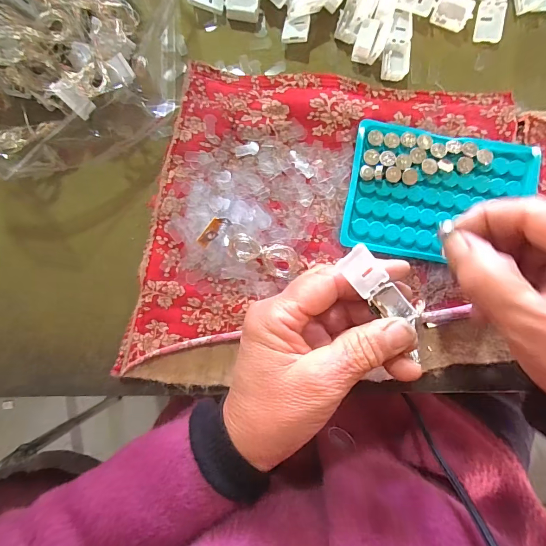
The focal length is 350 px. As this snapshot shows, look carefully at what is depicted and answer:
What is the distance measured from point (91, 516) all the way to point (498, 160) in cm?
35.3

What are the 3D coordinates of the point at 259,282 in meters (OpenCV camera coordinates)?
(-0.010, 0.007, 0.260)

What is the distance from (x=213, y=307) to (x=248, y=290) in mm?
28

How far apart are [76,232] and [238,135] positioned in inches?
5.63

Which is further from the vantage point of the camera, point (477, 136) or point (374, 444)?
point (374, 444)

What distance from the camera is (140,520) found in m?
0.19

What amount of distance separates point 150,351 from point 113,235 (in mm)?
92

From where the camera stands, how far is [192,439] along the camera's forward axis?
0.20 m

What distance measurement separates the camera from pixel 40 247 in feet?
0.88

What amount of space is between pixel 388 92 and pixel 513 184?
0.374ft

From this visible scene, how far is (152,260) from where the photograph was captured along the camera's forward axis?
259 millimetres

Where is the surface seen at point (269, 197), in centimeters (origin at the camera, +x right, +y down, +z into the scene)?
(-0.3, -5.6, 26.2)

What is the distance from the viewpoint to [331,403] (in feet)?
0.60

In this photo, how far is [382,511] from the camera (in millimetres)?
234

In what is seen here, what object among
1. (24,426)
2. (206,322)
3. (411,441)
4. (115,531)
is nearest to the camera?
(115,531)

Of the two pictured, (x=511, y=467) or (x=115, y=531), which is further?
(x=511, y=467)

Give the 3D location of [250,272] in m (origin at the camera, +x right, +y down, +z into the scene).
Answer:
(-0.016, 0.000, 0.259)

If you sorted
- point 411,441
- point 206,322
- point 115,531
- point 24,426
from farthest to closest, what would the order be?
point 24,426 → point 411,441 → point 206,322 → point 115,531

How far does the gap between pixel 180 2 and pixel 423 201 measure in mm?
243

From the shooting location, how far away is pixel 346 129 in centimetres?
26.1

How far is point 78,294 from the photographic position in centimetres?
26.8

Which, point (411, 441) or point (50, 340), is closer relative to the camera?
point (50, 340)

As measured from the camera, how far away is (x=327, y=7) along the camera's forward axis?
271mm
